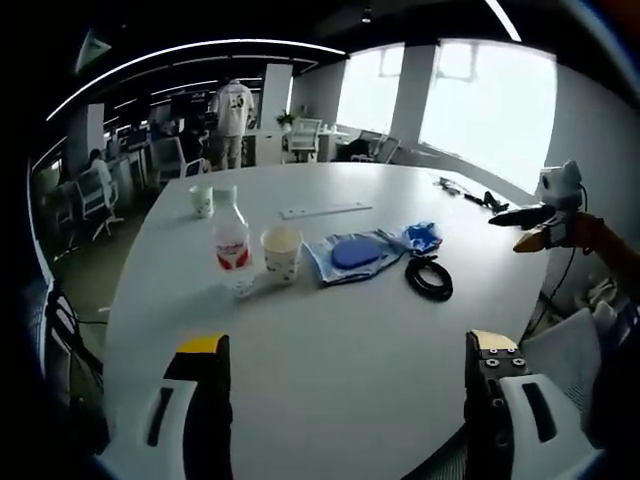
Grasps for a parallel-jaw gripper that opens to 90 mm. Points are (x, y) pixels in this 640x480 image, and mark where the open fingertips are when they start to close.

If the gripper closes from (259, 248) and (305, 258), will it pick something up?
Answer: Yes

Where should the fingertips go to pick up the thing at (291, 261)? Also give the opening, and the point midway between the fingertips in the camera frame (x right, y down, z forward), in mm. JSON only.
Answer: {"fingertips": [[261, 245], [307, 259]], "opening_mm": 88, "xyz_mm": [-96, 8, 341]}

